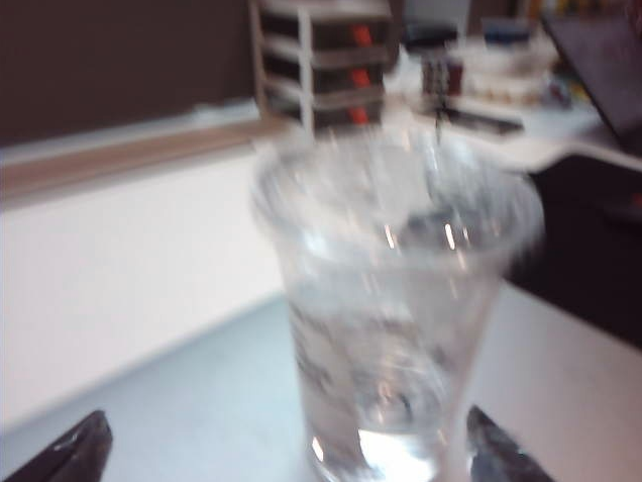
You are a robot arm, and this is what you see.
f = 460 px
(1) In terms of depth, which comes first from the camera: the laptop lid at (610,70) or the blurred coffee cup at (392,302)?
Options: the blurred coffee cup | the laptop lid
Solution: the blurred coffee cup
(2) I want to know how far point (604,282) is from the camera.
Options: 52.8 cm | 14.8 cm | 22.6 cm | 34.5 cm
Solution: 34.5 cm
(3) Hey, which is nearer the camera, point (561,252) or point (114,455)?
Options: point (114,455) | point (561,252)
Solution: point (114,455)
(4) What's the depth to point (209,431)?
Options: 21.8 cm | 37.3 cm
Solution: 21.8 cm
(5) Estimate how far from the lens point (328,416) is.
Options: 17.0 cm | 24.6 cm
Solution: 17.0 cm
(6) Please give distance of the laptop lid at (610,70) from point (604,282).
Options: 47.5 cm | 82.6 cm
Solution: 47.5 cm
